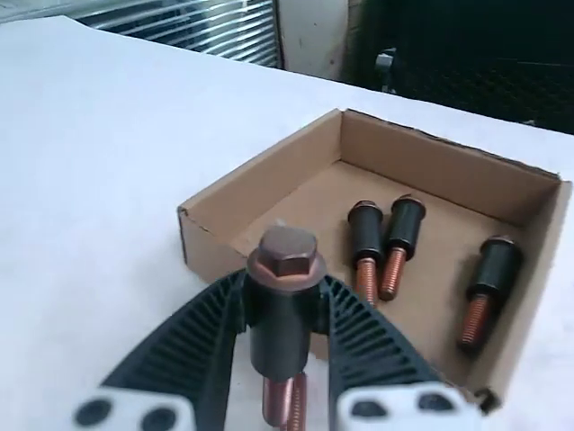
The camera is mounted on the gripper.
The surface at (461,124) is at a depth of 371 millimeters.
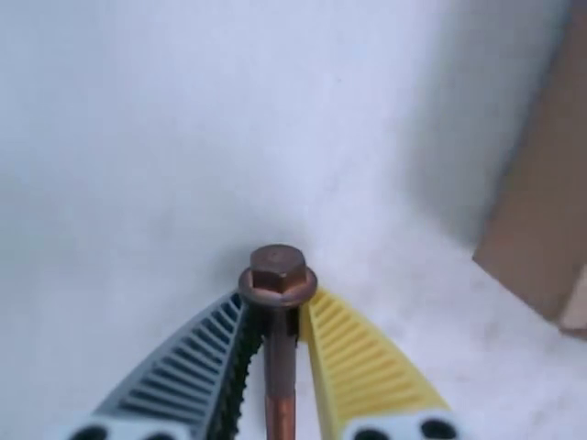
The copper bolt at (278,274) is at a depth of 107 millimeters.
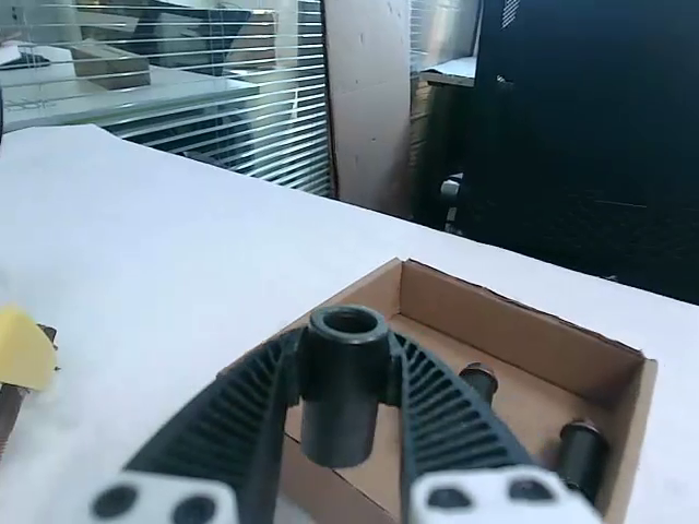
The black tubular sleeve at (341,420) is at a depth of 120 millimeters.
